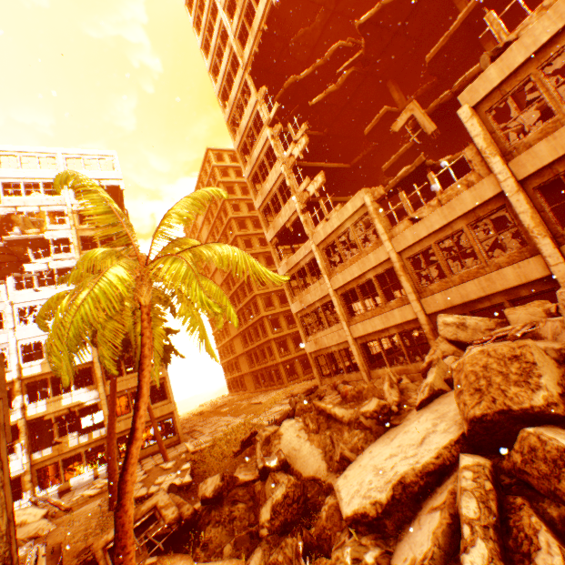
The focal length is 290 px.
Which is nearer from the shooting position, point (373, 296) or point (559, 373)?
point (559, 373)

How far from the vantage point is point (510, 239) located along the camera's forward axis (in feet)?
52.5

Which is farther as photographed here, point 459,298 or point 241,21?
point 241,21

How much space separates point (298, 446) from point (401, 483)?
4.45 m

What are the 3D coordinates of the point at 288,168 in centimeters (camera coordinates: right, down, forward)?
(43, -760, 1944)

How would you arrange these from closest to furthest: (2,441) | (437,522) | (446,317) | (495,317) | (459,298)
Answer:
1. (2,441)
2. (437,522)
3. (446,317)
4. (459,298)
5. (495,317)

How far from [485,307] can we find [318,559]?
9543 millimetres

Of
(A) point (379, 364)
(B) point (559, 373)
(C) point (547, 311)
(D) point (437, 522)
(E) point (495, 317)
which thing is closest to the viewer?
(D) point (437, 522)

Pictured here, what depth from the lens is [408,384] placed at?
9953mm

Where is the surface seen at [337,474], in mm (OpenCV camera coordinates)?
(1455, 5109, 7760)

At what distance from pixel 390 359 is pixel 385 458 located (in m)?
15.7

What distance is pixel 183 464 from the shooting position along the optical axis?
1455 cm

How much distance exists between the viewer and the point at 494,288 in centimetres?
1022

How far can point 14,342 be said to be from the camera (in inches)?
867

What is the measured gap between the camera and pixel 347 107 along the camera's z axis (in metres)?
21.0

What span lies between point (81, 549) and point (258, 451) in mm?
6360

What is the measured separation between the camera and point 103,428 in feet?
74.1

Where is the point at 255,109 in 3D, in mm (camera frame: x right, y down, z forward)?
(-2031, -12901, 21708)

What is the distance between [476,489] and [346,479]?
11.3 feet

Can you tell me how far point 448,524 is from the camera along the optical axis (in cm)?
398

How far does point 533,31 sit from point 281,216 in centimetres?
1471

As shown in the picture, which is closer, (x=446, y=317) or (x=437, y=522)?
(x=437, y=522)

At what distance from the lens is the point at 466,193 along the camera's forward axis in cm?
1046
